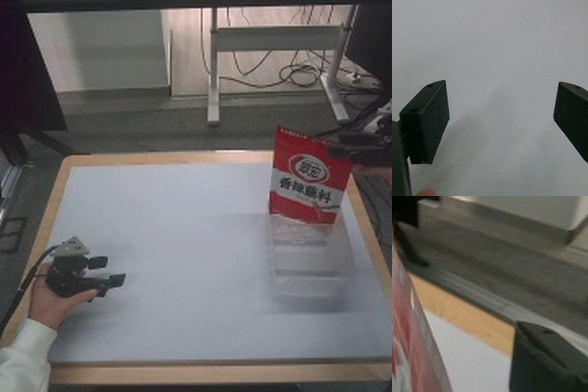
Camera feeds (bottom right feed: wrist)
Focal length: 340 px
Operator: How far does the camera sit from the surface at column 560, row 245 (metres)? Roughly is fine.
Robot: 1.79 metres
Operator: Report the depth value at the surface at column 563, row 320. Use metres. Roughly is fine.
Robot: 1.40 metres
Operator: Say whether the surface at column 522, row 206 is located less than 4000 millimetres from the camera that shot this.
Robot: yes
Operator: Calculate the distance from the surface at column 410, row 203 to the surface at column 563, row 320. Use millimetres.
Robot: 802 millimetres
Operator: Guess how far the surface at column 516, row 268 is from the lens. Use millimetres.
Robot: 1634 millimetres
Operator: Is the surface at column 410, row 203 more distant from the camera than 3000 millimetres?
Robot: no
